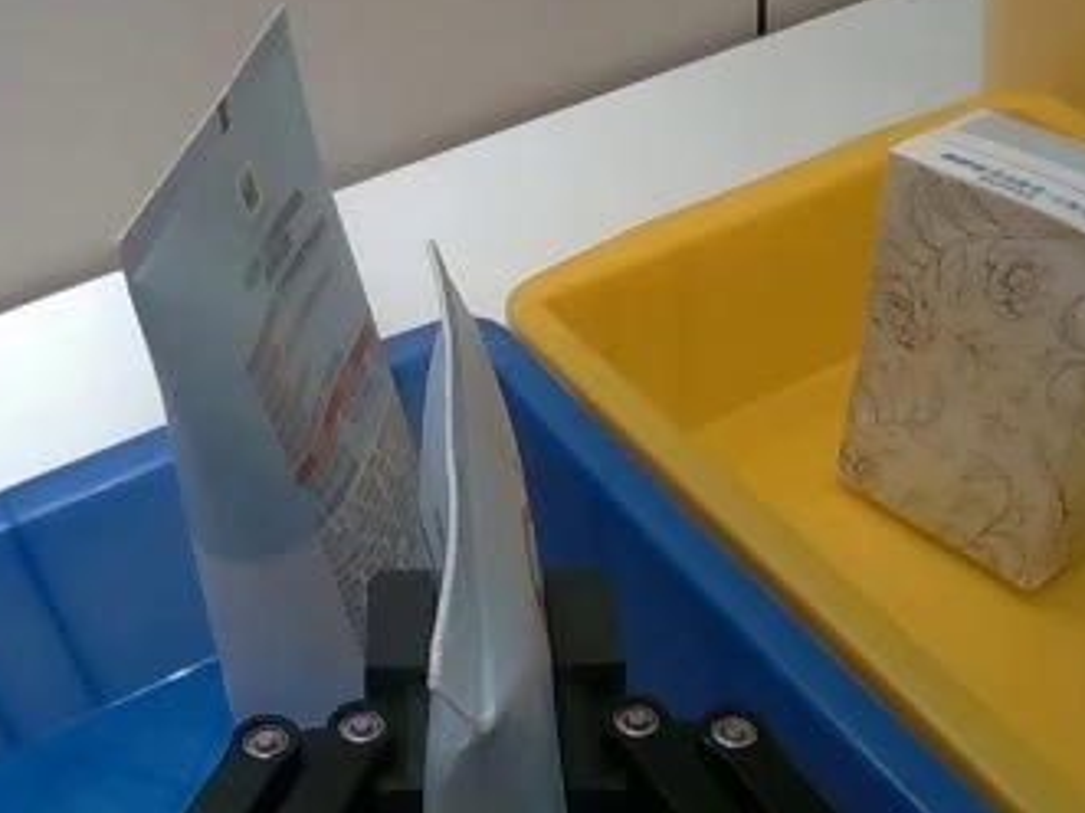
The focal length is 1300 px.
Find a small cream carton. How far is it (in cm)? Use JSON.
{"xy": [1037, 267], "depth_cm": 27.2}
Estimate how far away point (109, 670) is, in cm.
31.0
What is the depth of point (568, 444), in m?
0.269
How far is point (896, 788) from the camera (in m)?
0.197
